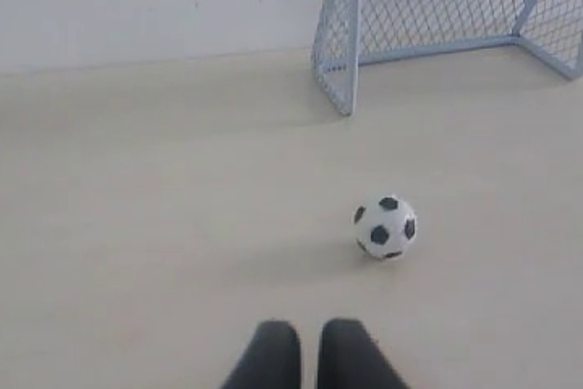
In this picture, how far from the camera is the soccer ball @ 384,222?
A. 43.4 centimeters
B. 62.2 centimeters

A

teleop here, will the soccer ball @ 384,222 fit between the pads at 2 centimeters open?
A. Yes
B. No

B

